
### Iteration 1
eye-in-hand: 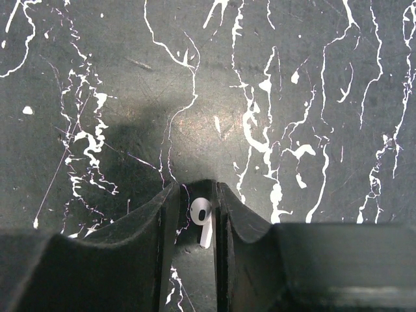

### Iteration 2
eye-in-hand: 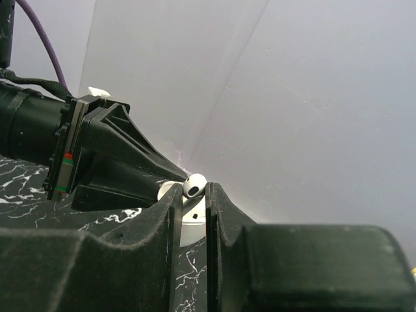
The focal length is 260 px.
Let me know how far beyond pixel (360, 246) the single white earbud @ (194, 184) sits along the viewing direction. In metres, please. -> 0.114 metres
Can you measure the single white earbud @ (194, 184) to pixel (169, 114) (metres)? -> 0.525 metres
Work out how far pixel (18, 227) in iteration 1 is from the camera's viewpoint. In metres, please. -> 0.137 metres
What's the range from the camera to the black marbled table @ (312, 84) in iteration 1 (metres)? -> 0.167 metres
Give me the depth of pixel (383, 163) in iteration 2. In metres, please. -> 0.486 metres
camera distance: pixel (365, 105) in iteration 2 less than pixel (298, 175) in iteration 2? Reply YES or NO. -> YES
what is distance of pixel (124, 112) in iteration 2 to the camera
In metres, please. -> 0.246 metres
